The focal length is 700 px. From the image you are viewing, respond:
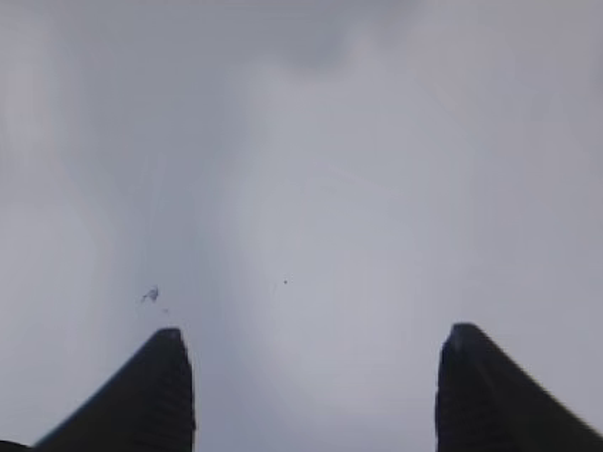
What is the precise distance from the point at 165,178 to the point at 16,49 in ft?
0.252

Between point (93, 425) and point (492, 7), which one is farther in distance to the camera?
point (492, 7)

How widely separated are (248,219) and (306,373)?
0.073m

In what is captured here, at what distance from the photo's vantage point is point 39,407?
312 millimetres

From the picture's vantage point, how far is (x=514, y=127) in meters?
0.287

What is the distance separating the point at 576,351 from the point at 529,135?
99mm

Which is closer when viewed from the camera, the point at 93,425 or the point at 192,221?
the point at 93,425

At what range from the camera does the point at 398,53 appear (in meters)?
0.281

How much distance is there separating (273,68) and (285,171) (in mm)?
42

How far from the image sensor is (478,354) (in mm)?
104

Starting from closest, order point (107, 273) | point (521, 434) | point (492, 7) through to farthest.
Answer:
1. point (521, 434)
2. point (492, 7)
3. point (107, 273)

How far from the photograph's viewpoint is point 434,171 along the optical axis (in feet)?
0.955

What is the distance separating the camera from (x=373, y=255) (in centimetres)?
29.9

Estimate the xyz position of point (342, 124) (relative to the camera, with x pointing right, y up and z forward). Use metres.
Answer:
(0.017, 0.042, 0.287)

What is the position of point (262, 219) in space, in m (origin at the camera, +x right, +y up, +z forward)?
(-0.017, 0.003, 0.295)

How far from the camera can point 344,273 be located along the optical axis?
0.986ft

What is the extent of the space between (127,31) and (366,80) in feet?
0.320

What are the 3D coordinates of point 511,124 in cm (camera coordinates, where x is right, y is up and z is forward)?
(8.7, 4.2, 28.7)

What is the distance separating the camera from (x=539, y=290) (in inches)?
11.91

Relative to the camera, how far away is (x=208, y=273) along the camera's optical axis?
0.984ft

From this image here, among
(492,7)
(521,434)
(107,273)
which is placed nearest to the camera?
(521,434)

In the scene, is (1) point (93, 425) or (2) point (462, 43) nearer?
(1) point (93, 425)
